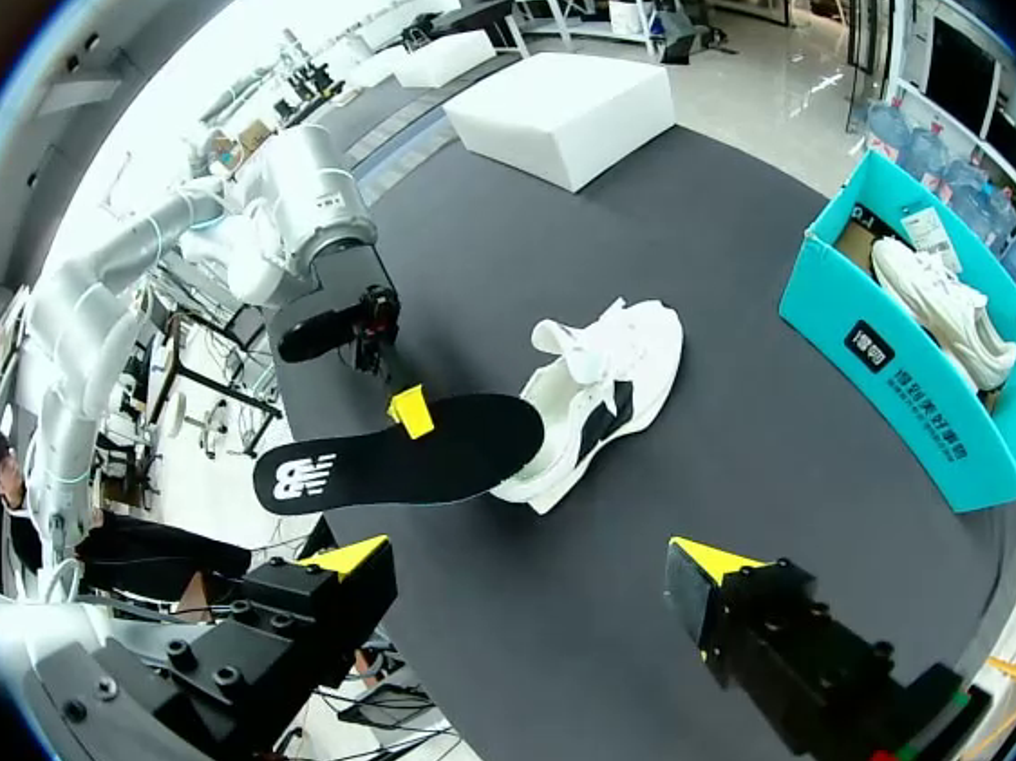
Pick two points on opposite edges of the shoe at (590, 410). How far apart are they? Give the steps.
True size ≈ 21.4 cm
Endpoints: (570, 489), (618, 300)
Size in the image = sqrt((618 - 570)^2 + (489 - 300)^2) = 195 px
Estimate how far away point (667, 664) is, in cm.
32.9
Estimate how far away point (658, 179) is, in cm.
54.4
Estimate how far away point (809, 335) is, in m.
0.379
